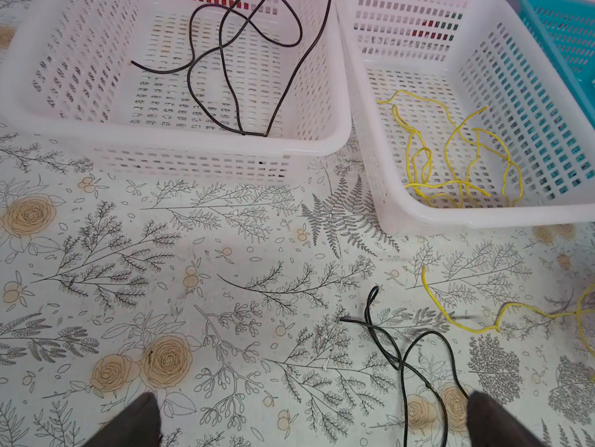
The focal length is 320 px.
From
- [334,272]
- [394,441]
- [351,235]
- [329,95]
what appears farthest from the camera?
[351,235]

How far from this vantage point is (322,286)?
31.6cm

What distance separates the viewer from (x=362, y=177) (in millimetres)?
387

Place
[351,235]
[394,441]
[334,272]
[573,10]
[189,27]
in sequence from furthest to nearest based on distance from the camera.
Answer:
1. [573,10]
2. [189,27]
3. [351,235]
4. [334,272]
5. [394,441]

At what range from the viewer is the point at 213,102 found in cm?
39.5

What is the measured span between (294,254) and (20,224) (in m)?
0.25

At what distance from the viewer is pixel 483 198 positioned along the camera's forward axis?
1.291 ft

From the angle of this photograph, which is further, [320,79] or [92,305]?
[320,79]

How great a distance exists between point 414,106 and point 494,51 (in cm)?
13.0

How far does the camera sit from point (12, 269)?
0.933 ft

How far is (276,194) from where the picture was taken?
0.36 m

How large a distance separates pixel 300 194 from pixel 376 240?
9.8 cm

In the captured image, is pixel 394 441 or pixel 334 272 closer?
pixel 394 441

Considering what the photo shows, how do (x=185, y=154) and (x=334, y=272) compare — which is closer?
(x=185, y=154)

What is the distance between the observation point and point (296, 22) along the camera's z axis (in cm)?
45.4

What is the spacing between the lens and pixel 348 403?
10.68 inches

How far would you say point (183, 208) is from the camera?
1.093ft

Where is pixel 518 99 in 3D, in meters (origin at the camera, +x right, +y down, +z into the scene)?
(0.290, -0.150, 0.398)

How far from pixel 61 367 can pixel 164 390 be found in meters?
0.08

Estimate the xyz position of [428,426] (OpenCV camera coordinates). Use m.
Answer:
(0.117, 0.168, 0.271)

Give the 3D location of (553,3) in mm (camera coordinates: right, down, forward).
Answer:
(399, -320, 474)

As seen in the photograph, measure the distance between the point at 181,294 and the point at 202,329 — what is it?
36mm

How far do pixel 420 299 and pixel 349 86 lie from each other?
0.23m
